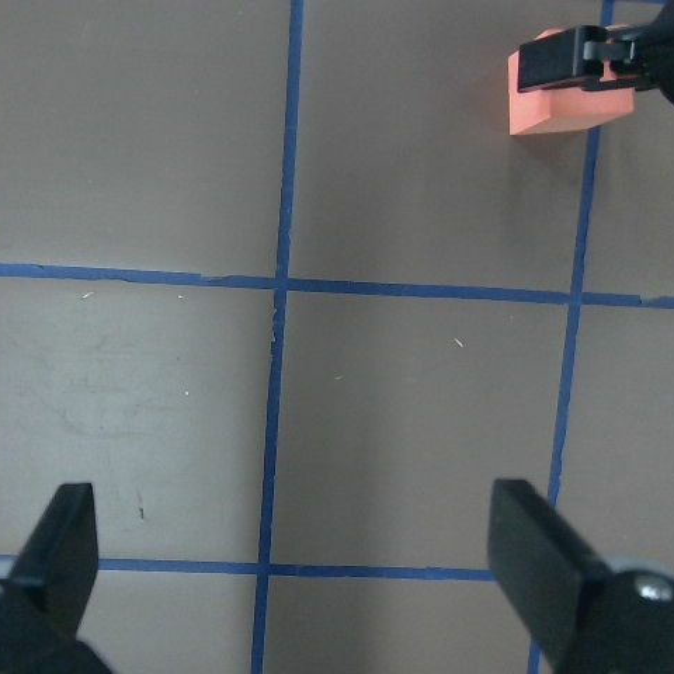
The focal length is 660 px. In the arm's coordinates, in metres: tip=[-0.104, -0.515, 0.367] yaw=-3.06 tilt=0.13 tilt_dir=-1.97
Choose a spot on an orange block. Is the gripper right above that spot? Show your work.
Orange block: pixel (539, 111)
Going straight down, the gripper lands at: (242, 341)
Offset right in the image ≈ 0.214 m
Offset up in the image ≈ 0.167 m
Image right, in the arm's axes = (cos(yaw), sin(yaw)) = (cos(-3.06), sin(-3.06)) = (-0.997, -0.082)
Image up, in the arm's axes = (-sin(yaw), cos(yaw)) = (0.082, -0.997)
Move = offset right * image right + offset up * image up = 0.214 * (-0.997, -0.082) + 0.167 * (0.082, -0.997) = (-0.200, -0.184) m
Goal = tip + move = (-0.104, -0.515) + (-0.200, -0.184) = (-0.304, -0.699) m
Length of the move = sqrt((-0.200)^2 + (-0.184)^2) = 0.272 m
Lined up (within 0.02 m)? 0.272 >= 0.02, so no
